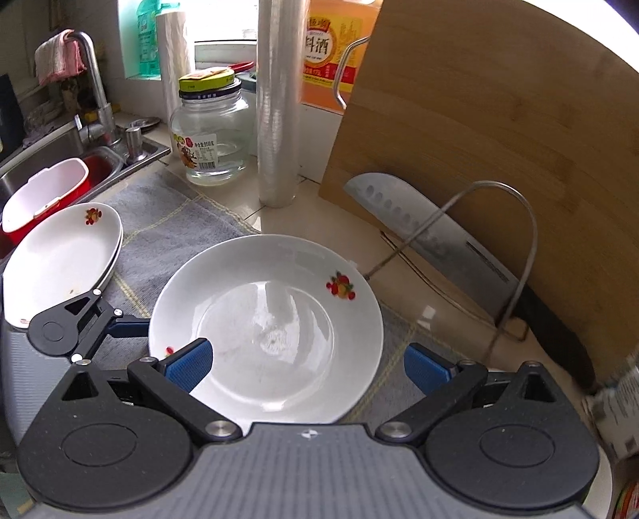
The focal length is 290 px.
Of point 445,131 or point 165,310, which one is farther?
point 165,310

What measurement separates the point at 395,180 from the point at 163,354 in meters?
0.224

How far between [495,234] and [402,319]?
11.1cm

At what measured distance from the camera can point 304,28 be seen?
20.8cm

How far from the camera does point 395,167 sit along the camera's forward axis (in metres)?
0.226

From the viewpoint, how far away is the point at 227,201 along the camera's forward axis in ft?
1.179

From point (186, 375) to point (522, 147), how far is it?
250 millimetres

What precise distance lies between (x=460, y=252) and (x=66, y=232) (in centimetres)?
44.3

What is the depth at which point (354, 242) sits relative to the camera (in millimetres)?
319

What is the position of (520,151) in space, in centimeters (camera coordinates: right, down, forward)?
(15.5, -8.9, 16.3)

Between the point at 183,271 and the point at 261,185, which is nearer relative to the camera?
the point at 183,271

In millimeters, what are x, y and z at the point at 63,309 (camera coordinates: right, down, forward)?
(-179, 27, 162)

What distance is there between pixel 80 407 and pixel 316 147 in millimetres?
370

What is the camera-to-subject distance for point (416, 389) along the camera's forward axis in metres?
0.213

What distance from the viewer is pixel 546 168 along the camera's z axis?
15.4 centimetres

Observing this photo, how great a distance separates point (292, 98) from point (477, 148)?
0.180m

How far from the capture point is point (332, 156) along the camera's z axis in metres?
0.258

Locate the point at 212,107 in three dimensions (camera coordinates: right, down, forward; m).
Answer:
(-0.117, -0.203, 0.311)

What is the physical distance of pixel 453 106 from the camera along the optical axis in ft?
0.591

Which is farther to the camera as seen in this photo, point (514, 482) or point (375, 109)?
point (375, 109)

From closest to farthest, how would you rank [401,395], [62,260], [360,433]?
[360,433] → [401,395] → [62,260]

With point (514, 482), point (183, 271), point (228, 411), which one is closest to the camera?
point (514, 482)

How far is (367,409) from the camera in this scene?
0.203 metres
